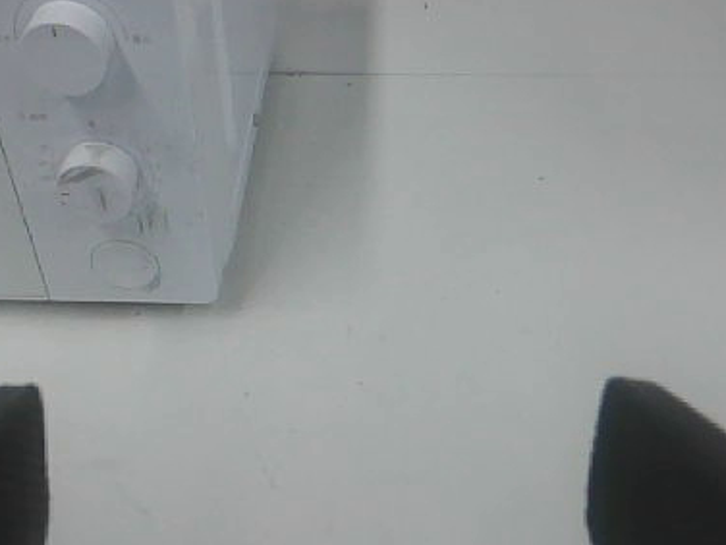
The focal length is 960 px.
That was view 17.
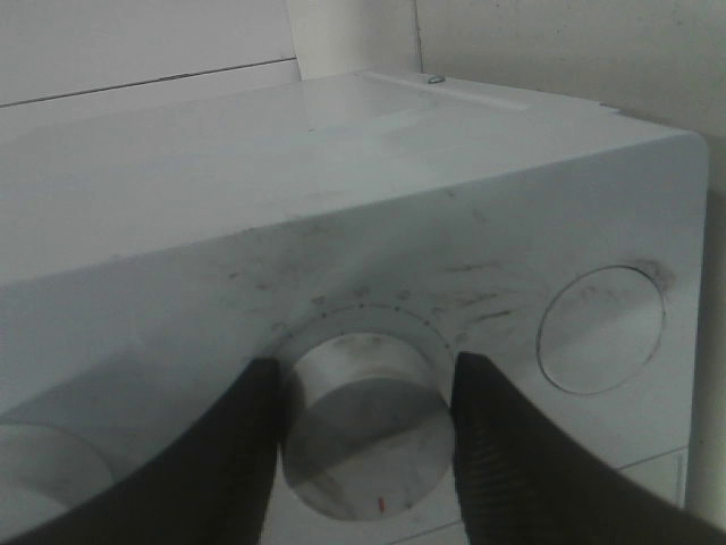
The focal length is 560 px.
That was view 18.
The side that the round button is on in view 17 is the left.
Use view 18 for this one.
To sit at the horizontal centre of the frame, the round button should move left.
